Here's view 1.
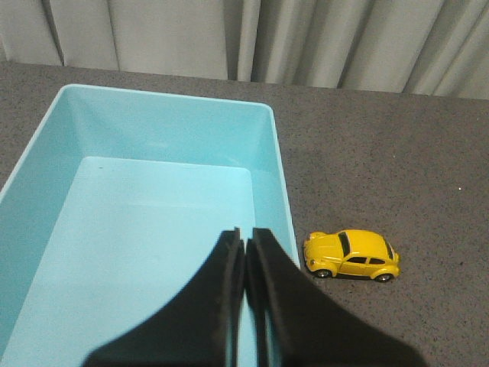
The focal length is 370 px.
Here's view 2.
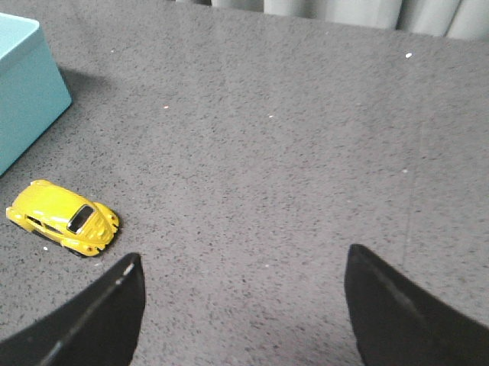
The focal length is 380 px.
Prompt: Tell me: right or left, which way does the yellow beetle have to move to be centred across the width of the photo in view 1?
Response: left

